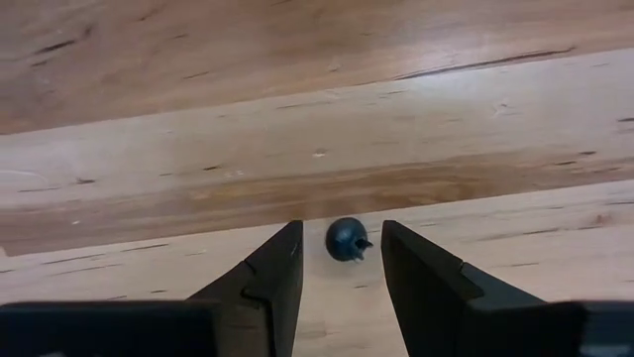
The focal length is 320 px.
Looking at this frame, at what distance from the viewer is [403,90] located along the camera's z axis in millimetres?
99

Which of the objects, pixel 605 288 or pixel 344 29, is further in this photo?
pixel 605 288

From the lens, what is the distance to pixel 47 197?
11.0cm

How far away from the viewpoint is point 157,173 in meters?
0.107

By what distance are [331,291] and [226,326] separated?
0.093 meters

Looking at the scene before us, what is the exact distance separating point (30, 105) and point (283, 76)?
0.079 m

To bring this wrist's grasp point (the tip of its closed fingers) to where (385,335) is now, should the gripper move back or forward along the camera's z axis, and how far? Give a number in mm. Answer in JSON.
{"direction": "forward", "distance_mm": 27}

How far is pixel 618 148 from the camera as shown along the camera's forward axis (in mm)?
107

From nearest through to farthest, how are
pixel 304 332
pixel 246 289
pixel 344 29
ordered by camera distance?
pixel 246 289
pixel 344 29
pixel 304 332

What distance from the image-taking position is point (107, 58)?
0.094 m

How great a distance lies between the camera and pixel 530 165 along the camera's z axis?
0.358 feet

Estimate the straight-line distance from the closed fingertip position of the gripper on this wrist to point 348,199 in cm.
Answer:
1.3

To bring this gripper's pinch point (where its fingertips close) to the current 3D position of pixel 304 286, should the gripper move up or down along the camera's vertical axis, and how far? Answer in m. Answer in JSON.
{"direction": "down", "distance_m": 0.022}

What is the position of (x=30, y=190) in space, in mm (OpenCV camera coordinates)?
(-99, 3, 109)

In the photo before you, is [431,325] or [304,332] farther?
[304,332]

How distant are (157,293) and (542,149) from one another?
5.95 inches

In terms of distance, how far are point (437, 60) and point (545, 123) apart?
4.3 cm

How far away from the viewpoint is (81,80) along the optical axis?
0.096m

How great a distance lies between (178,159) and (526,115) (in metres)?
0.114

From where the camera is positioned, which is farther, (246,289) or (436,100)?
(436,100)

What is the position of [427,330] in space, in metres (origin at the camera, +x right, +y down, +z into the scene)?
(0.025, 0.035, 0.074)

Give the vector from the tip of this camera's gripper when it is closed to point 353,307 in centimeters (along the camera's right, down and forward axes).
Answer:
(0.4, 3.3, 2.1)

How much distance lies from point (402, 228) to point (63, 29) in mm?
115

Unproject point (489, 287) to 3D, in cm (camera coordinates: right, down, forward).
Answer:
(3.4, 2.1, 6.3)

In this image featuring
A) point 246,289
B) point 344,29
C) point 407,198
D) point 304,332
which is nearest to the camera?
point 246,289

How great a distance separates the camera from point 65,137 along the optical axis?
0.102 metres

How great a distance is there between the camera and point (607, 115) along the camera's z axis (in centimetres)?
10.3
